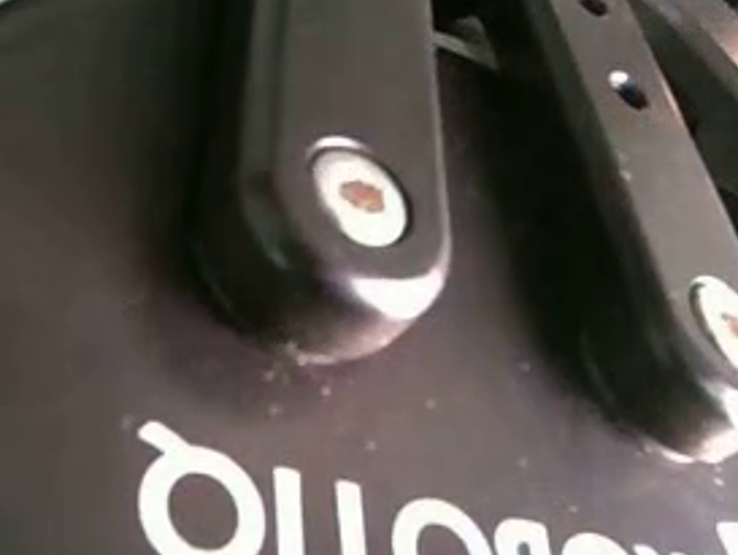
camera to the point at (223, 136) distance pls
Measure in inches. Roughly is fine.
3
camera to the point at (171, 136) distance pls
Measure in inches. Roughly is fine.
3
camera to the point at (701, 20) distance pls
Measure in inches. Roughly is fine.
5
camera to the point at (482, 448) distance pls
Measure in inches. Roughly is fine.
3
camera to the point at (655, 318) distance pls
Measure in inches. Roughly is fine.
3
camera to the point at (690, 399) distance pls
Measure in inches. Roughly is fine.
3
